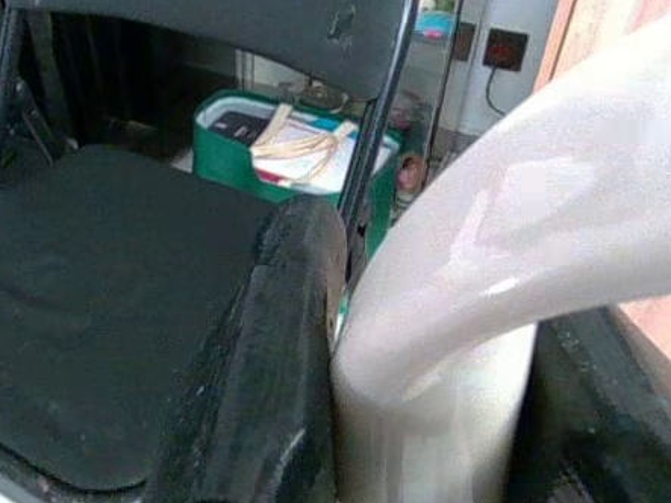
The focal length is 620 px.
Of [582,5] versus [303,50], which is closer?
[303,50]

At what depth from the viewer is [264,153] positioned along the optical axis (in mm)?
959

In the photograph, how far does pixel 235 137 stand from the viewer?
0.98 m

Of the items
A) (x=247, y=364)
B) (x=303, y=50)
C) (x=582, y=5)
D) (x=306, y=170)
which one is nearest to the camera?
(x=247, y=364)

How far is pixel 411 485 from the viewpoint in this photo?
70 millimetres

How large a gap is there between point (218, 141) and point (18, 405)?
1.993 ft

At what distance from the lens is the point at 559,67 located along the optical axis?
69.3cm

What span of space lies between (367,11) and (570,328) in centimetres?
44.7

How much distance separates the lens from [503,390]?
0.06 m

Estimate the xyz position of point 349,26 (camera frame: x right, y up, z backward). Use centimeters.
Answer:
(1.0, 17.8, -47.6)

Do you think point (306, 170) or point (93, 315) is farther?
point (306, 170)

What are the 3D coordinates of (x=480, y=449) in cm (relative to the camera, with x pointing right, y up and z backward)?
(1.5, -2.1, -6.8)

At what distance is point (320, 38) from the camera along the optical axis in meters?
0.49

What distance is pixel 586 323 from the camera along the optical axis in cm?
6.6

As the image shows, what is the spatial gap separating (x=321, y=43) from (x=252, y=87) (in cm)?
85.0

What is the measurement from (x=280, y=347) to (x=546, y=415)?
28 mm

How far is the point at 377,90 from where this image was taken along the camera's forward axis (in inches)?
18.72
